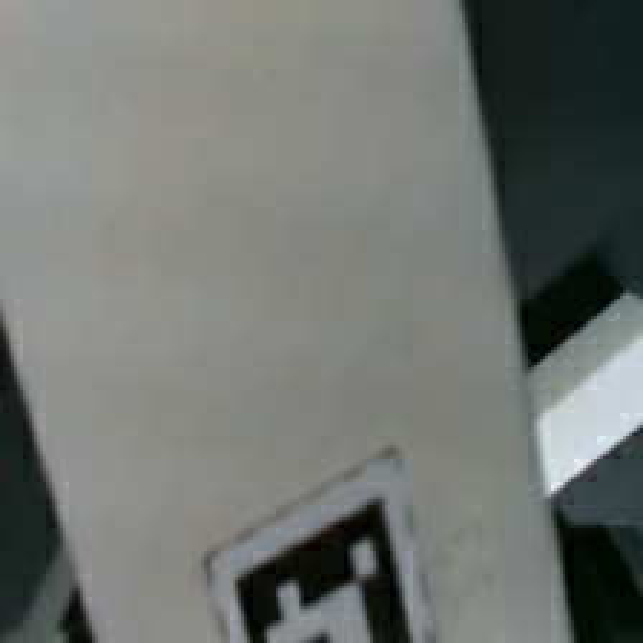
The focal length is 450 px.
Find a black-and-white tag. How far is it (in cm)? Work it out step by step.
Location: (343, 566)
Endpoints: (213, 587), (415, 546)
Size in the image = √((415 - 213)² + (587 - 546)²) = 206 px
Actual size ≈ 2.6 cm
Distance from the camera = focal length × actual size / size in the image = 450 × 2.6 / 206 = 5.7 cm
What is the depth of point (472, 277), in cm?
5.2
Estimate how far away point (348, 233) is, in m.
0.052
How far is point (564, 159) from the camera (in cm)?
20.9
